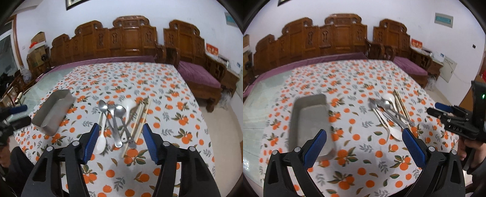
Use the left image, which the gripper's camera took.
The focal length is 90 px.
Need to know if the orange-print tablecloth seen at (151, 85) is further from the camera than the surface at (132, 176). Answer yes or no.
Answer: yes
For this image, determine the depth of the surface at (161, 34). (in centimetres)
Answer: 98.1 centimetres
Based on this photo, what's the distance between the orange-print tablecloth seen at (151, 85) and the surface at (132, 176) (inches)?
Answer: 15.0 inches
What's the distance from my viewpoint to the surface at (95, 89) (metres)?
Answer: 0.434 metres
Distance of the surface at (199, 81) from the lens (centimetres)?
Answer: 63.3 centimetres
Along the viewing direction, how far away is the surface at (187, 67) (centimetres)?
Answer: 80.1 centimetres
